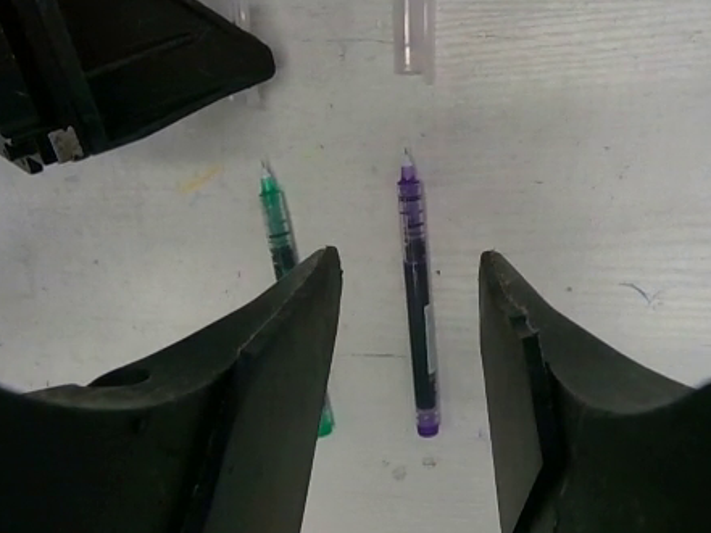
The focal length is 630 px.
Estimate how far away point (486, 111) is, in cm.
24.9
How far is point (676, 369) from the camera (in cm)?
25.4
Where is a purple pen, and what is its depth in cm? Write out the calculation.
Position in the image: (410, 187)
Edge pixels: (407, 150), (429, 436)
Size in pixels = sqrt((429 - 407)**2 + (436 - 150)**2) = 287 px
Real size ~ 12.2 cm
Distance = focal length * real size / size in pixels = 630 * 12.2 / 287 = 26.8 cm
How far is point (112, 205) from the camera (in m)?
0.284
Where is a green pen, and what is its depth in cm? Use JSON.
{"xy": [274, 203], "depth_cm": 26.7}
